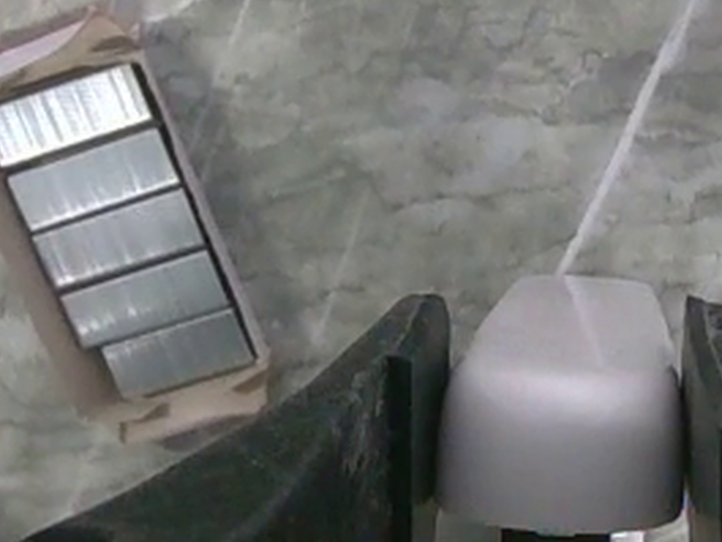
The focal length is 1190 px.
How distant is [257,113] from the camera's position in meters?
0.25

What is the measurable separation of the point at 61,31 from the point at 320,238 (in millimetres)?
64

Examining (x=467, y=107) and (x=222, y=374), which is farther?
(x=222, y=374)

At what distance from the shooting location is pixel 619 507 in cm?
13.0

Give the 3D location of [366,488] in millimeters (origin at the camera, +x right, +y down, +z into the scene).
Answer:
(1, 19, 110)

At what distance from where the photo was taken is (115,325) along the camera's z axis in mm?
264

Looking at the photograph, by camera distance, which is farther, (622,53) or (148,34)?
(148,34)

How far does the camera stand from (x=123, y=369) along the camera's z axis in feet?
0.88

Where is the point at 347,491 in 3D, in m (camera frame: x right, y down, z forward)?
(-0.001, 0.018, 0.101)

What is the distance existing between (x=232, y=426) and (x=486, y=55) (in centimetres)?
9.9

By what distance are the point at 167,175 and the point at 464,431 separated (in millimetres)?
134

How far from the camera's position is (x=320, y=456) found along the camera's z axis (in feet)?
0.32

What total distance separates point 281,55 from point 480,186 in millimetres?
48

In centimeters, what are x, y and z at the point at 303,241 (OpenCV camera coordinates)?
(-1.1, -0.7, 25.4)

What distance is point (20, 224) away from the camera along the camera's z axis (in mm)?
266

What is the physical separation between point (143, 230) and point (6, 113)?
3.5cm

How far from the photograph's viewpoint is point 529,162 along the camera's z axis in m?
0.24

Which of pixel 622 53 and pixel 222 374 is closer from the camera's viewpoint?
pixel 622 53

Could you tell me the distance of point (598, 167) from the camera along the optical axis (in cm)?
23.3

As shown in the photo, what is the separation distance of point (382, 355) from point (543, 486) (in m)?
0.02

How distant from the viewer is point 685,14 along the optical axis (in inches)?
8.63
